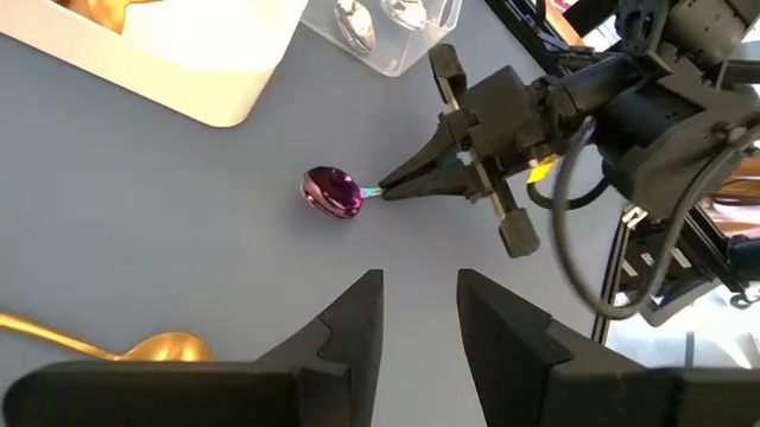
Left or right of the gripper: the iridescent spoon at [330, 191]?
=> left
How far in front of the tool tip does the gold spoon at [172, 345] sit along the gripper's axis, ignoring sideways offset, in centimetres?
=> 8.1
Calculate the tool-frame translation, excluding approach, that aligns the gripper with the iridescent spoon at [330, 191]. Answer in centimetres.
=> left: 5.0, then down: 2.3
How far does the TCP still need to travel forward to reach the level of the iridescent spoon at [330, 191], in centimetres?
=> 17.7
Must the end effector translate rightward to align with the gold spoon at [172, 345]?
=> No
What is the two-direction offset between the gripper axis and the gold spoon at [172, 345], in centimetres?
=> left: 13.0, then down: 8.7
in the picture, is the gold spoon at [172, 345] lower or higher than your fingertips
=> Lower
